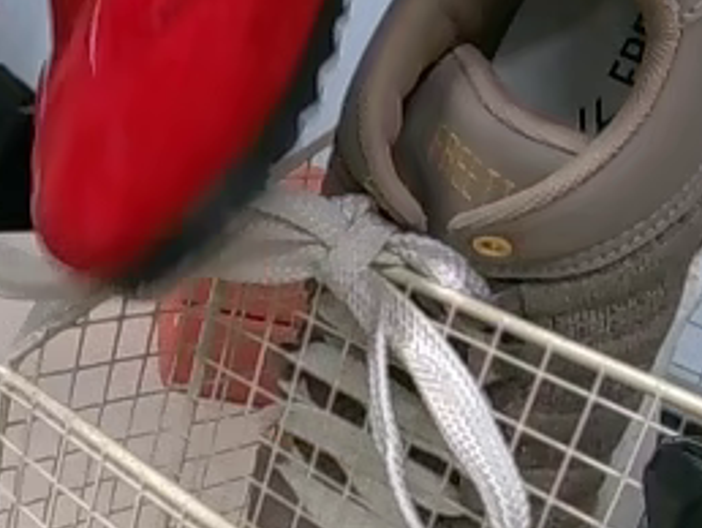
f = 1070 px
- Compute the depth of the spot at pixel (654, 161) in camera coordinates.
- Approximately 223 mm.
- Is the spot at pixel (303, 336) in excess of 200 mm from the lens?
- Yes.
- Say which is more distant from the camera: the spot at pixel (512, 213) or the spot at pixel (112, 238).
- The spot at pixel (512, 213).
